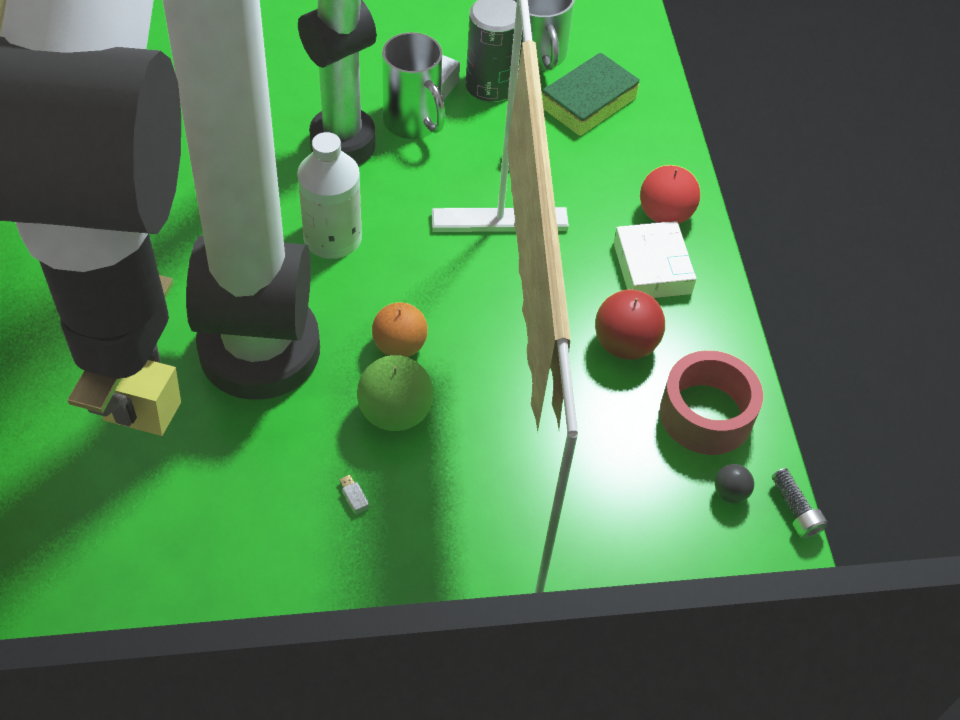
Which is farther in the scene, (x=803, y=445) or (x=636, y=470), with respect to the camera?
(x=803, y=445)

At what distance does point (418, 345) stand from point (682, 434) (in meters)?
0.294

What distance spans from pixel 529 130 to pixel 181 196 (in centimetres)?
54.5

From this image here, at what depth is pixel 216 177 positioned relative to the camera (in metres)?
1.105

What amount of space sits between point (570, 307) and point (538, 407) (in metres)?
0.375

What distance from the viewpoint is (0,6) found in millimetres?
1522

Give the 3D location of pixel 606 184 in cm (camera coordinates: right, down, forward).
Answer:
(15.5, -21.4, 153.9)

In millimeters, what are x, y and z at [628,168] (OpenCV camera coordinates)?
(183, -237, 1556)

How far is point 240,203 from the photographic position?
113.0cm

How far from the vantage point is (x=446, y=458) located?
4.274 feet

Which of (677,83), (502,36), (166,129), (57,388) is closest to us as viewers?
(166,129)

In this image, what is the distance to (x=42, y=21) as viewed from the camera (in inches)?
25.89

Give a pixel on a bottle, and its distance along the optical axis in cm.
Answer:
(330, 199), 136.8 cm

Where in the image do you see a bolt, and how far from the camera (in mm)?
(799, 506), 1267 mm

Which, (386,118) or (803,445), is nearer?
(386,118)

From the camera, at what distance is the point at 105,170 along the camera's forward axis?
641mm

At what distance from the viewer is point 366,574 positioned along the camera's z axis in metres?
1.223

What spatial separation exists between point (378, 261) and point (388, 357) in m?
0.194

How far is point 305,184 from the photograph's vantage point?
4.482 ft
